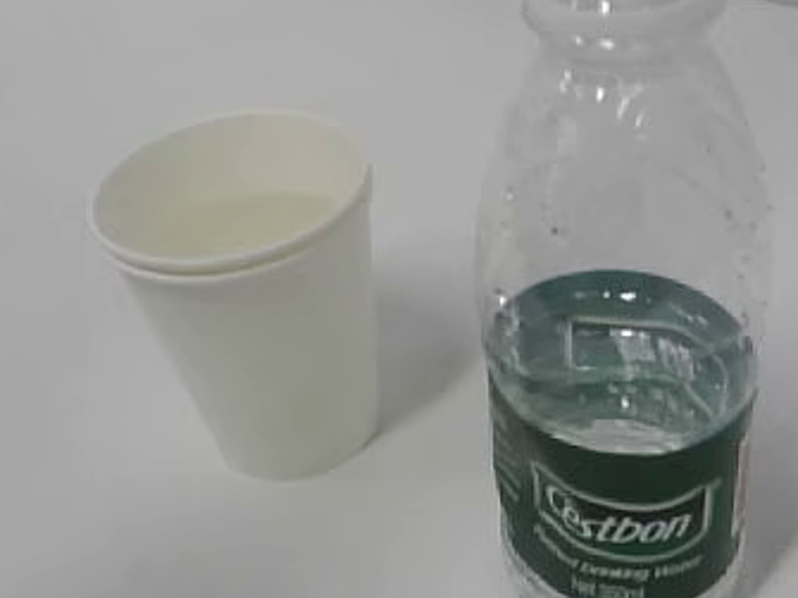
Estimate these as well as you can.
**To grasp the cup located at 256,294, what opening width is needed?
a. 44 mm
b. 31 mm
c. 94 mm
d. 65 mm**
d

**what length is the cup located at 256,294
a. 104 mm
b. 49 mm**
a

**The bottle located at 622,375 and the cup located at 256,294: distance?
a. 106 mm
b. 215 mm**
a

